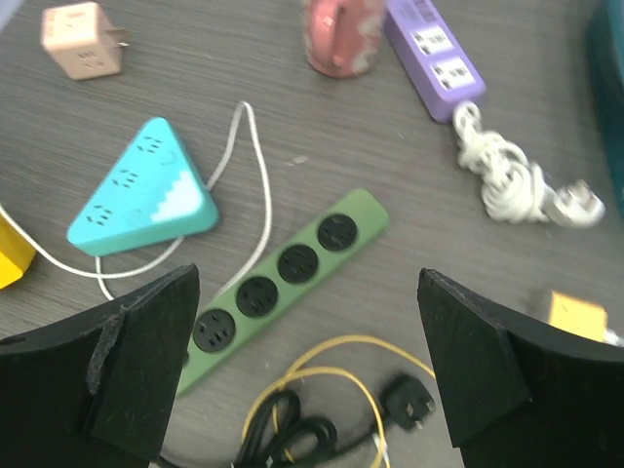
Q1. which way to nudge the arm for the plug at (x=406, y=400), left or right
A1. Right.

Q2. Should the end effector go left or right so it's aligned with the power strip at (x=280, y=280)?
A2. Left.

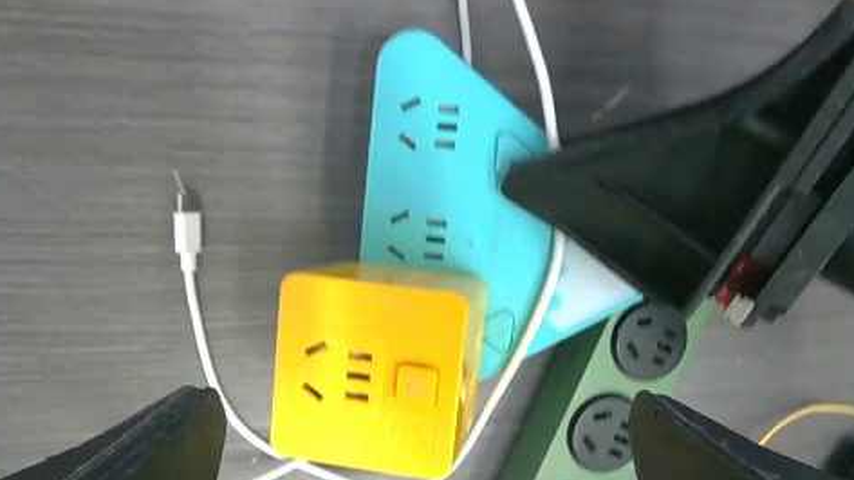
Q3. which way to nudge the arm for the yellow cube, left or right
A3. Left.

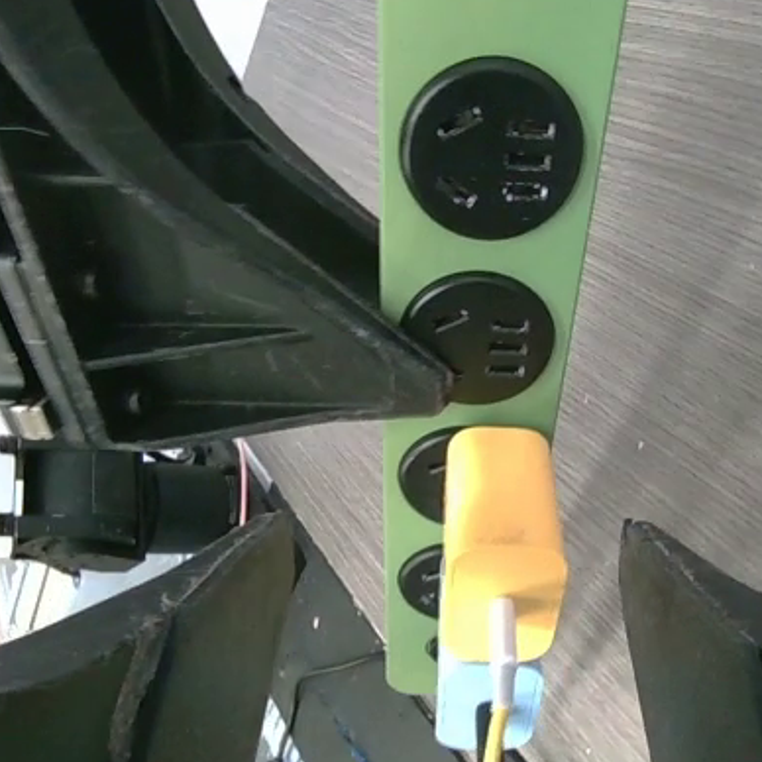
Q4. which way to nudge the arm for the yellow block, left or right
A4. Right.

